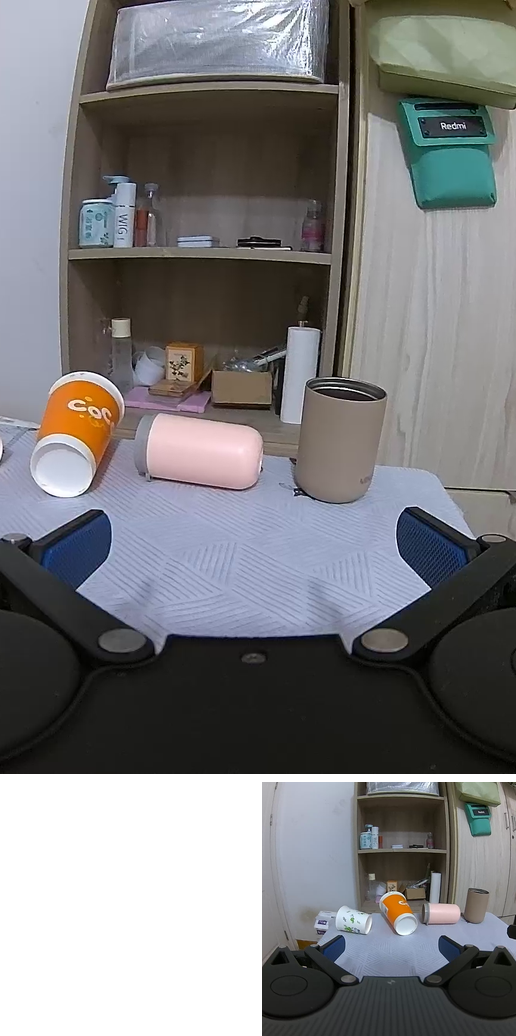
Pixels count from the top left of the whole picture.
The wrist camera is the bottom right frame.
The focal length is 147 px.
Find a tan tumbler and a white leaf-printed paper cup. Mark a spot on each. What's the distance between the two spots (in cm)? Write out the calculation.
Tan tumbler: pixel (476, 905), depth ≈ 39.9 cm
White leaf-printed paper cup: pixel (353, 922), depth ≈ 35.7 cm
Offset across the image ≈ 36.4 cm
Depth offset = 39.9 - 35.7 = 4.2 cm
Distance = sqrt(offset across the image^2 + depth offset^2) = sqrt(36.4^2 + 4.2^2) = 36.6 cm
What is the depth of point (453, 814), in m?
0.58
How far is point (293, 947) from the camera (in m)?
1.25
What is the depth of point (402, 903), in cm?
40.5
